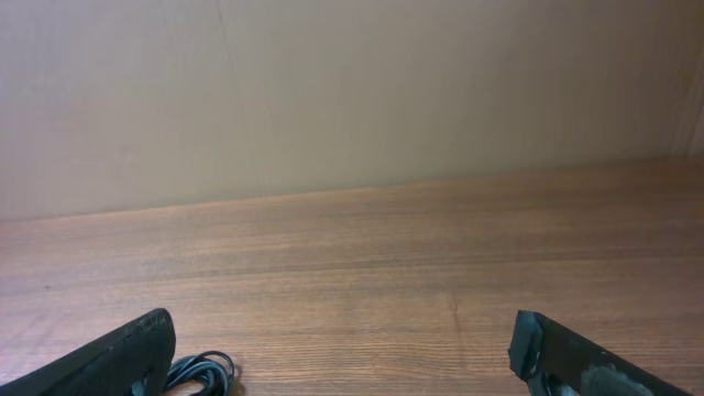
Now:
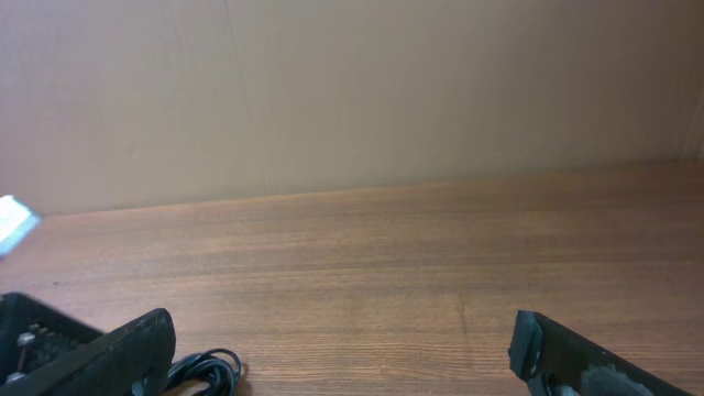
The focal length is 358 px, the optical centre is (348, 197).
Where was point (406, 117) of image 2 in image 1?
[399, 117]
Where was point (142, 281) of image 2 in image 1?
[135, 283]
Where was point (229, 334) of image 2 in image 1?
[223, 336]
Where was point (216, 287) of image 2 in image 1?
[209, 289]
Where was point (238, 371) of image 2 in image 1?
[231, 373]
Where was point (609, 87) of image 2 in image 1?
[600, 86]
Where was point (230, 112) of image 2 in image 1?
[223, 113]
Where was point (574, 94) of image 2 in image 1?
[565, 93]
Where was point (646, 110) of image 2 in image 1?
[636, 109]
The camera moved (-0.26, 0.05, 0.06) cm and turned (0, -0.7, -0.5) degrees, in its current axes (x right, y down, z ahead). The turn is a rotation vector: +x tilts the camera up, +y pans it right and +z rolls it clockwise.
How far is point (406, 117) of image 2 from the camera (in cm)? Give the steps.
In image 1: (399, 117)
Lens distortion: small
Without the rotation = (399, 117) rotated by (0, 0.7, 0.5) degrees = (404, 117)
Disparity in x = 404 − 406 = -2 px, too small to triangulate
Depth by eye ≈ 58.4 cm
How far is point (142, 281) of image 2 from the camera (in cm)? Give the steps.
In image 1: (135, 283)
Lens distortion: small
Without the rotation = (135, 283) rotated by (0, 0.7, 0.5) degrees = (140, 281)
Disparity in x = 140 − 142 = -2 px, too small to triangulate
Depth by eye ≈ 45.8 cm
